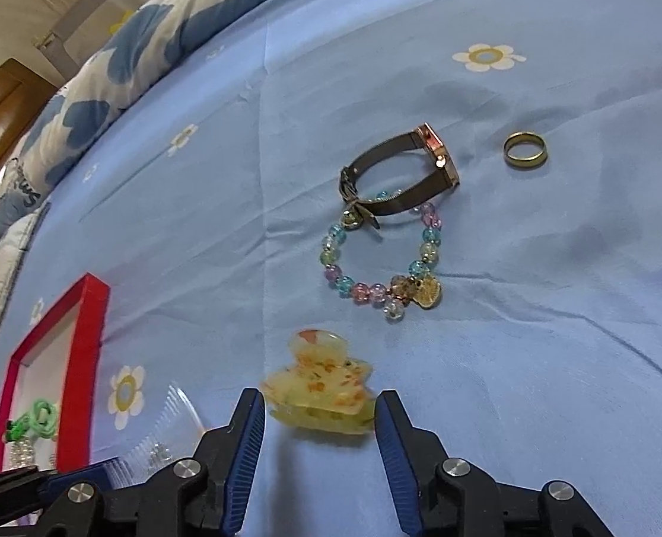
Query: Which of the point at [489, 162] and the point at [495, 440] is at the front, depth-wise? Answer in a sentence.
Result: The point at [495, 440] is closer to the camera.
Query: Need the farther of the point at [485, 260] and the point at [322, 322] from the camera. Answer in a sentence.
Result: The point at [322, 322] is the farther one.
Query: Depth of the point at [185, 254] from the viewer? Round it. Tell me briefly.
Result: 25 centimeters from the camera.
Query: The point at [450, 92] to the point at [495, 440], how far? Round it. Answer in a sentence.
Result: That's roughly 20 centimeters.
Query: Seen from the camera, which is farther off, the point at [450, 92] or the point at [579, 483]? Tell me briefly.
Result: The point at [450, 92].
